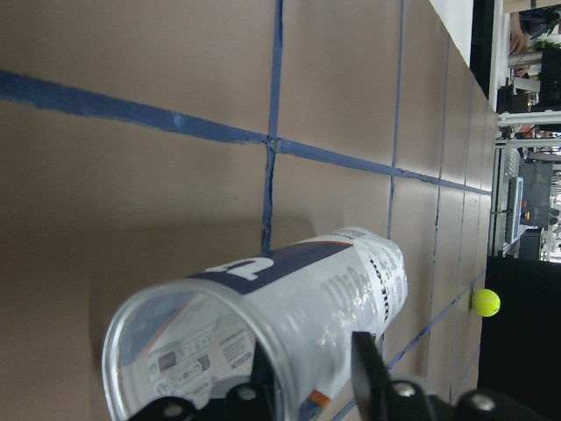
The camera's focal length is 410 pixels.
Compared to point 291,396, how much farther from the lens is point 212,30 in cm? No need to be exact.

7

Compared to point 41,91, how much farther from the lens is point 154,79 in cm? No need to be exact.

4

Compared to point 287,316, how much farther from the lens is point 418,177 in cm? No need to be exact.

40

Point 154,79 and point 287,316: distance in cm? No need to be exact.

12

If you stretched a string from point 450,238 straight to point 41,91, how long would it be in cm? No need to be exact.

75

